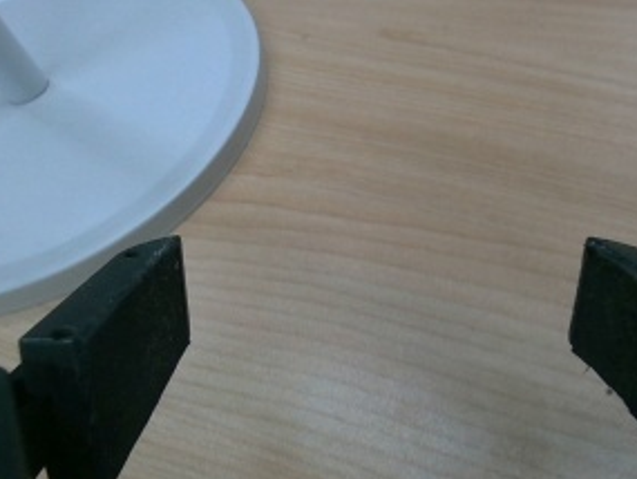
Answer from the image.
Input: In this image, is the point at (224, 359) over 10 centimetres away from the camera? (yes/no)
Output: yes
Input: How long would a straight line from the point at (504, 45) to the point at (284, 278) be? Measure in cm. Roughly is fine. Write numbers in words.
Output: fourteen centimetres
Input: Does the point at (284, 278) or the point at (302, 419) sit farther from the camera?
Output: the point at (284, 278)
